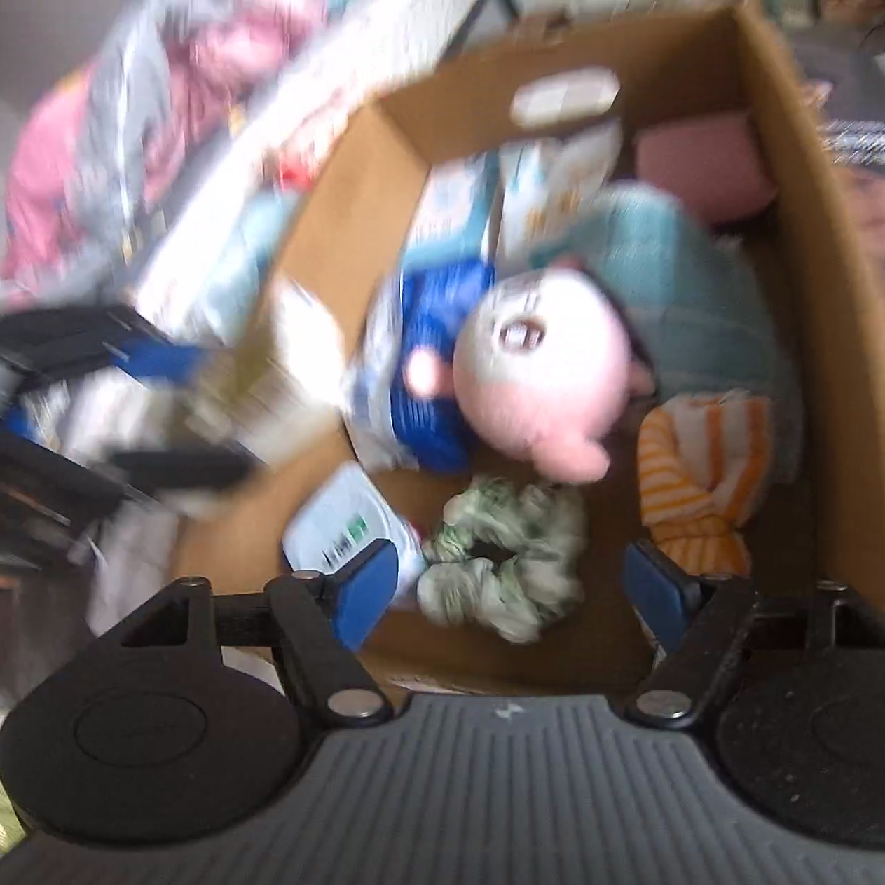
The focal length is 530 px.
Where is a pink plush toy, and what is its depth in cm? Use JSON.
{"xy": [546, 374], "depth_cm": 20.2}
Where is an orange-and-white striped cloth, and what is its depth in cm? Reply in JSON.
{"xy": [705, 450], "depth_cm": 18.1}
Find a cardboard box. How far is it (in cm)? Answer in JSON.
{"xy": [850, 523], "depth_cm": 14.1}
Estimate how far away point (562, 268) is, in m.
0.241
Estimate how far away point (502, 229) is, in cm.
31.5
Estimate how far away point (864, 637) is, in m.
0.072
